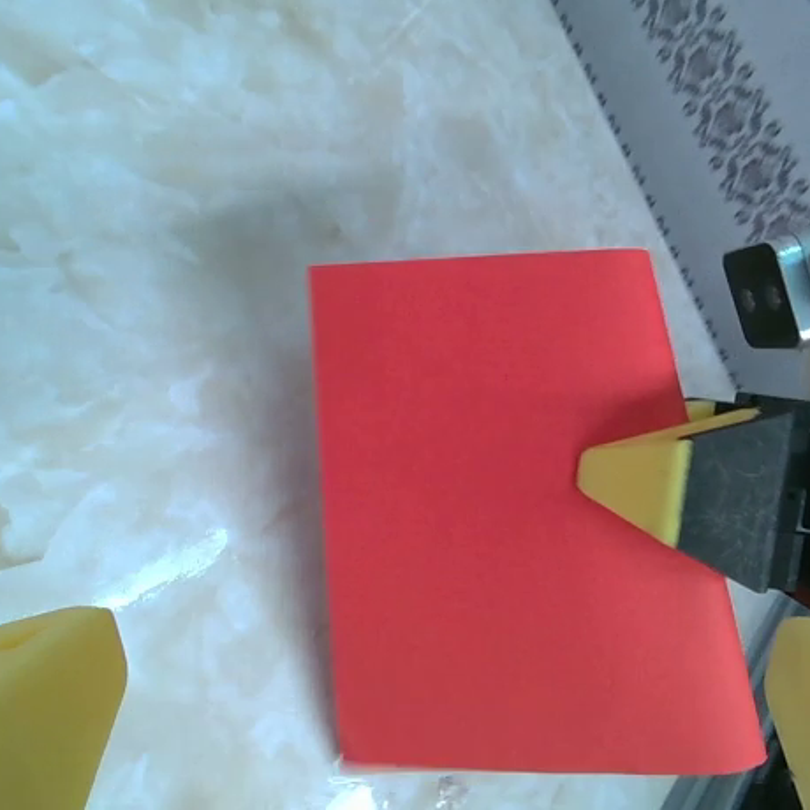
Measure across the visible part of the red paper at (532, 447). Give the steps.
Real span ≈ 17.0 cm
Endpoints: (522, 256), (551, 769)
Span in the image = √((551 − 522)² + (769 − 256)²) = 514 px
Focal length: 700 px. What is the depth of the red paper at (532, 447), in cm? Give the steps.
Depth = focal length × real span / span in the image = 700 × 17.0 / 514 = 23.2 cm
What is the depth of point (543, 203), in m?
0.509
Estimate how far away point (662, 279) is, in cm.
60.5
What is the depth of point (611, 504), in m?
0.215
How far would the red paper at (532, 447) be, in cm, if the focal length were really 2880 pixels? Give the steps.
Depth = focal length × real span / span in the image = 2880 × 17.0 / 514 = 95.3 cm
